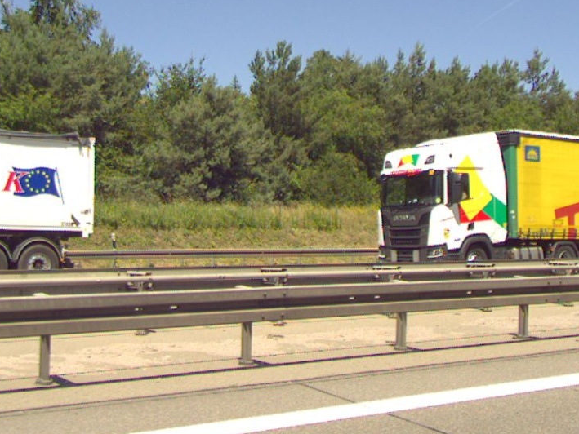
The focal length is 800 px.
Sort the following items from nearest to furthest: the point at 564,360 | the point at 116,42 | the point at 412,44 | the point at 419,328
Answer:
the point at 564,360 → the point at 419,328 → the point at 116,42 → the point at 412,44

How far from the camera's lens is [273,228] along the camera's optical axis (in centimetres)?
3463

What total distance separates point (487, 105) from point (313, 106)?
16.2m

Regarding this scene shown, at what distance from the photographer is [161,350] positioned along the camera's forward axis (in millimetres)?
7996

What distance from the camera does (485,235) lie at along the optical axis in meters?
22.4

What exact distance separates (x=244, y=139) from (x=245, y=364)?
35642 millimetres

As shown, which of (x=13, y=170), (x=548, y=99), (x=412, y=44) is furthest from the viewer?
(x=548, y=99)

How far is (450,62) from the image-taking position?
234 ft

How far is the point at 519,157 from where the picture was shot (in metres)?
23.4

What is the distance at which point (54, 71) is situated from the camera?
1807 inches

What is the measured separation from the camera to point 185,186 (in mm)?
39973

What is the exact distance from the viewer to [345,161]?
49.2 metres

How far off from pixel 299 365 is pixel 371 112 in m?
58.7

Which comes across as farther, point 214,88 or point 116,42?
point 116,42

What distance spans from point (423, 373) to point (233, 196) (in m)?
35.4

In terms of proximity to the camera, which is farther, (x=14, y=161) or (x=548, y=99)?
(x=548, y=99)

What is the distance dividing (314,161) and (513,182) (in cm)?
2750

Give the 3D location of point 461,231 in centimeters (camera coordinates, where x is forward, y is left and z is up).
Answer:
(2230, -457, -37)

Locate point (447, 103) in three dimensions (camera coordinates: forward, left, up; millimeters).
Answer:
(67406, -12767, 8994)

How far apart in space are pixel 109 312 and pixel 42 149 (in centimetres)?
1395

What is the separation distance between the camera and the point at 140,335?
8.92 m

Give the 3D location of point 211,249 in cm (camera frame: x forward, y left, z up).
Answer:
(2950, 295, -114)

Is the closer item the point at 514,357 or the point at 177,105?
the point at 514,357
